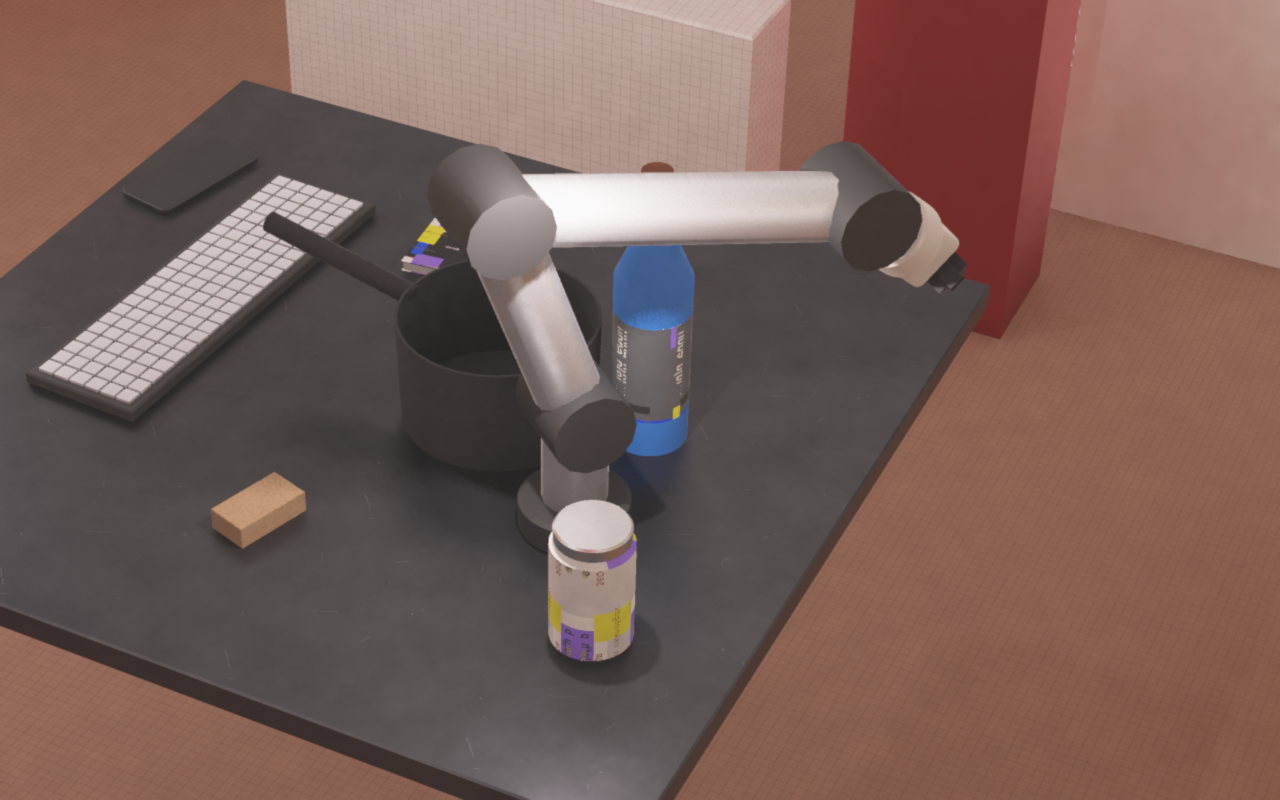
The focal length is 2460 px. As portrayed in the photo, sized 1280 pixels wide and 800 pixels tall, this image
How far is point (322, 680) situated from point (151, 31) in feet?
9.009

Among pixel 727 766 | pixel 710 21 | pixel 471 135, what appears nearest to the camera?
pixel 727 766

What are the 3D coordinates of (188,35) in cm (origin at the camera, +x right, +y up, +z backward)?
(-84.8, 68.4, -461.2)

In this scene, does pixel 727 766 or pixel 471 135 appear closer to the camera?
pixel 727 766

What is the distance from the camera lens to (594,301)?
7.832 ft

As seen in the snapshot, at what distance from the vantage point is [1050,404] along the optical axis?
3.765m

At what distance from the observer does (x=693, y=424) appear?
2.420 m

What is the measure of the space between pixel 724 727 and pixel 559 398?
1.131 m

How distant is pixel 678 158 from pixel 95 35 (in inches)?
56.09

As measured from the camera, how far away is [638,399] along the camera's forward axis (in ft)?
7.675

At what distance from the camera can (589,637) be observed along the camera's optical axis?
2.123 metres

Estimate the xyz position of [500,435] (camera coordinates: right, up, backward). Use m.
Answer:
(-0.132, -0.034, -2.326)

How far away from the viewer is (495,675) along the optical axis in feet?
6.991

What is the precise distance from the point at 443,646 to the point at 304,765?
102.5 centimetres

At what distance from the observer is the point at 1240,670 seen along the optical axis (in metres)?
3.303

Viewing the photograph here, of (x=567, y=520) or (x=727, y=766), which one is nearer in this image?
(x=567, y=520)

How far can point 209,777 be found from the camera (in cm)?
309.9
